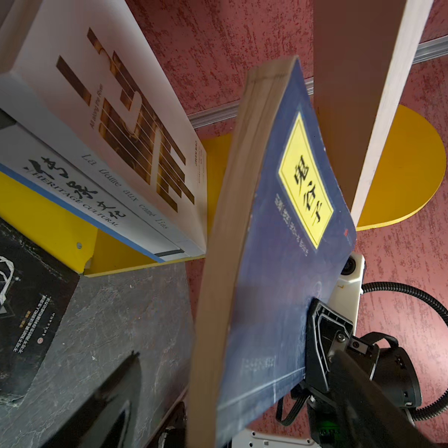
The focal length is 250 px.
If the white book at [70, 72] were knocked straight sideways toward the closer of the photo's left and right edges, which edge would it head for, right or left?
left

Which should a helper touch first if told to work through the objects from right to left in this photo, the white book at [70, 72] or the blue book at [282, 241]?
the blue book

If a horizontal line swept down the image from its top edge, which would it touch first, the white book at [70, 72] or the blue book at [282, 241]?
the white book

